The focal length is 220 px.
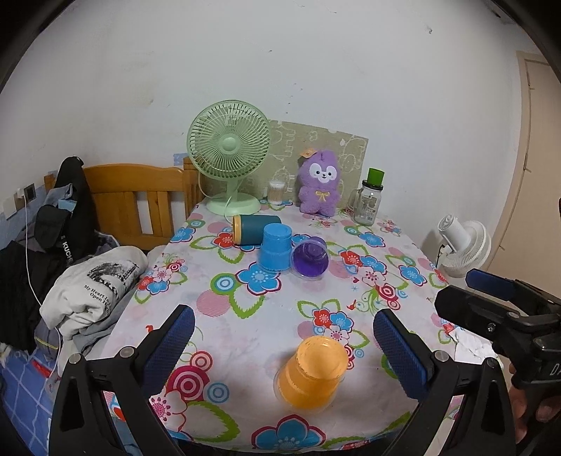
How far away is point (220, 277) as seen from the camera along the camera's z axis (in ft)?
1.266

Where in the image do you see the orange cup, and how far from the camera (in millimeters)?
[310,377], 167 millimeters

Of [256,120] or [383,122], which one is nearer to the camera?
[256,120]

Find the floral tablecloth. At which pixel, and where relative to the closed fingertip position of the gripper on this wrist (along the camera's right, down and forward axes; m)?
(245, 309), offset (-0.058, 0.068, 0.199)

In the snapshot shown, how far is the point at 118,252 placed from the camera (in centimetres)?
56.2

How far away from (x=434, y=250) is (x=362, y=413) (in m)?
1.050

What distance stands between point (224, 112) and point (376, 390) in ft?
2.022

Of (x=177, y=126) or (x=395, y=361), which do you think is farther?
(x=177, y=126)

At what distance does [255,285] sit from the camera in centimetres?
38.1

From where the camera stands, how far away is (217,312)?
1.035 ft

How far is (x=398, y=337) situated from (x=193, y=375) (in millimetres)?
244

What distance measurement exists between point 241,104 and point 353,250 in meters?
0.464

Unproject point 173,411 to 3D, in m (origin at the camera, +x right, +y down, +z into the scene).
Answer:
(-0.124, 0.190, 0.166)

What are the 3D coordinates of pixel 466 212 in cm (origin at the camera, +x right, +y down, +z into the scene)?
(98.7, -17.1, 83.3)

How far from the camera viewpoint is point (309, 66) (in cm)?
53.5

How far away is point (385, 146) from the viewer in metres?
0.687

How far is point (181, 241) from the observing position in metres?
0.470

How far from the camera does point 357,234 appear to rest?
61.9 centimetres

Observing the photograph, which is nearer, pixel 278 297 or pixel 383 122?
pixel 278 297
